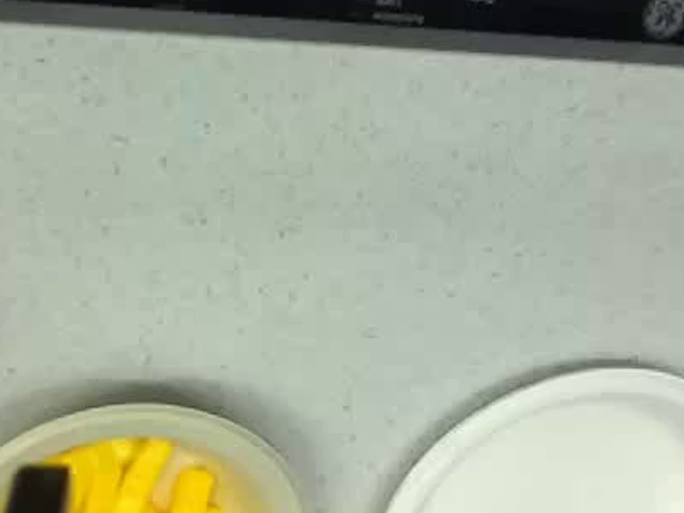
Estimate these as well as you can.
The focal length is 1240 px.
Prompt: Which one is farther, camera-wise: the surface at column 623, row 315 or the surface at column 136, row 252?
Response: the surface at column 623, row 315

Prompt: distance camera the surface at column 622, row 449
Answer in mm.
Response: 579mm

Prompt: Of the two, the surface at column 41, row 16 and the surface at column 243, row 308, which one is farther back?
Response: the surface at column 243, row 308

Prompt: Give me the range from the camera to the surface at column 431, row 342. Answer in mm.
Response: 525mm

Prompt: how far away is the surface at column 549, row 172 from the surface at column 622, row 449
Answer in mm.
Response: 150mm

